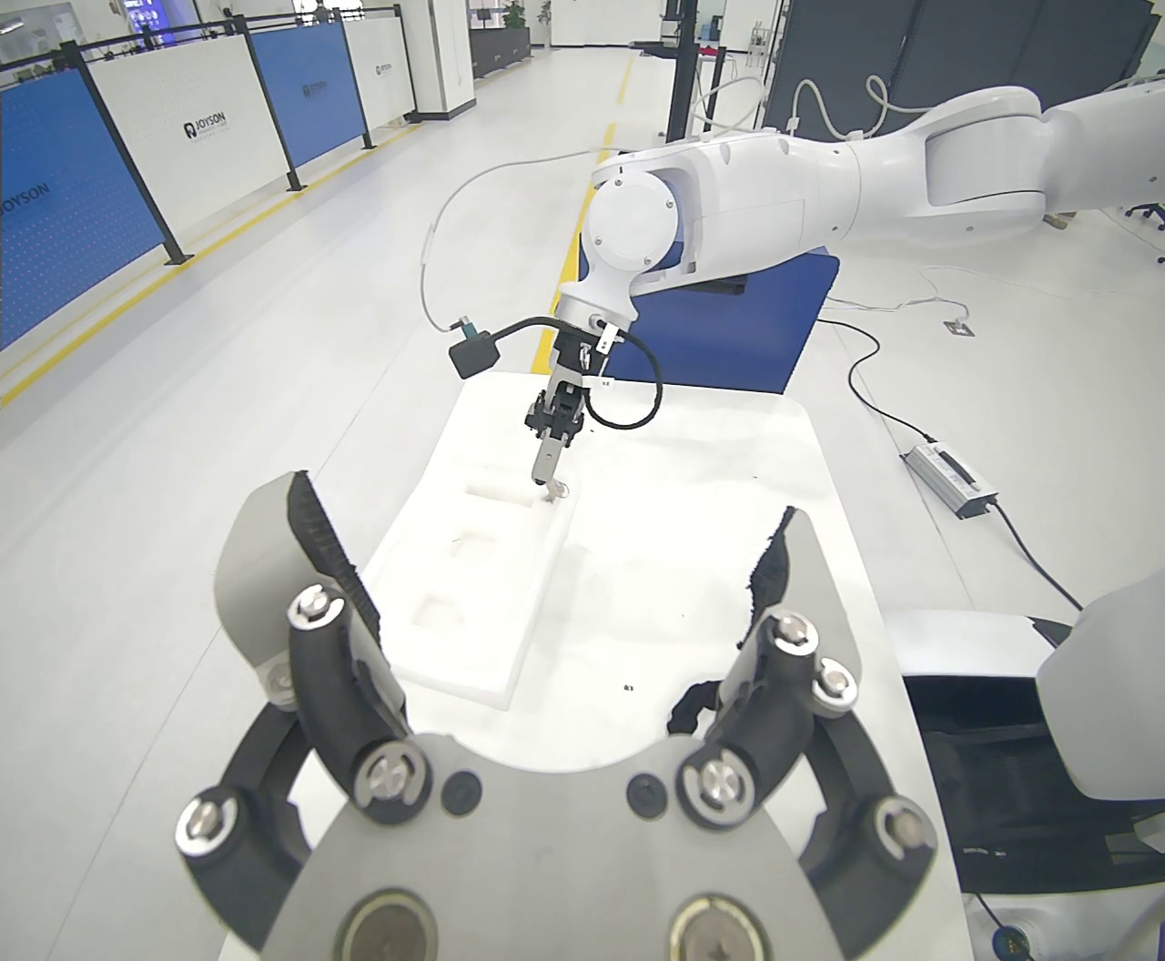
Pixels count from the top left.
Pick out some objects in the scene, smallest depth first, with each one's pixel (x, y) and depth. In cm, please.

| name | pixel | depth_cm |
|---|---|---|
| white foam tray | [457, 583] | 48.6 |
| silver power adapter | [961, 488] | 131.8 |
| white partition panel | [194, 118] | 255.9 |
| blue partition panel | [307, 71] | 340.1 |
| white partition panel | [376, 45] | 418.8 |
| green potted plant | [513, 16] | 549.5 |

